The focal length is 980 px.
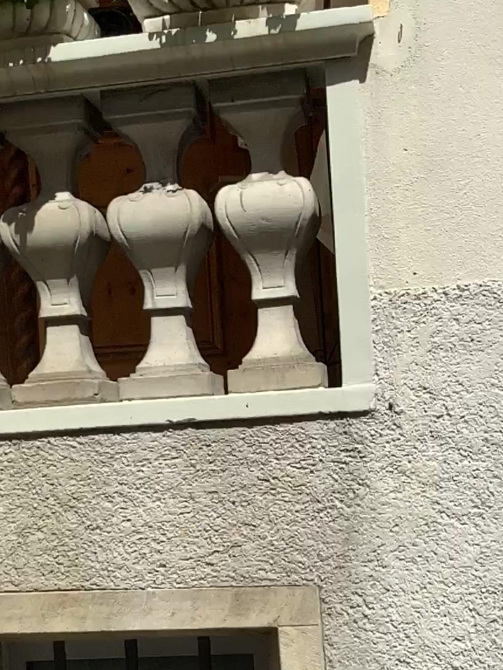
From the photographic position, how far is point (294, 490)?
2310mm

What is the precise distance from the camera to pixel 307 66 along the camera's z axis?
2.39 m

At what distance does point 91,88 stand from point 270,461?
3.28 ft

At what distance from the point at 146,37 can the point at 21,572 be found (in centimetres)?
133

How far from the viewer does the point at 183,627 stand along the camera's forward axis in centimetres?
232

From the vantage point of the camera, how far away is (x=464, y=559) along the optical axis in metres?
2.22

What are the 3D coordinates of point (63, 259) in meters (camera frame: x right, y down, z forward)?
(-0.46, -0.18, 2.47)

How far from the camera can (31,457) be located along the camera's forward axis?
2.44 meters

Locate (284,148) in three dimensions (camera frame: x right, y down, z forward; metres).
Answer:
(0.08, -0.46, 2.51)

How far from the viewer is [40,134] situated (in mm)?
2552

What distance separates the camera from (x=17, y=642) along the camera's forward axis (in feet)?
8.29

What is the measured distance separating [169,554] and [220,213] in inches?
33.0

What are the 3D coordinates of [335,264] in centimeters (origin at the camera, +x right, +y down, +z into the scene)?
(20, -17, 236)

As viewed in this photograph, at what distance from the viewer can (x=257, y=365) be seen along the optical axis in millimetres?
2469

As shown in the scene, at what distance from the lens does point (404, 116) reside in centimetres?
235

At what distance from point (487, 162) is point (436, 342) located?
43cm
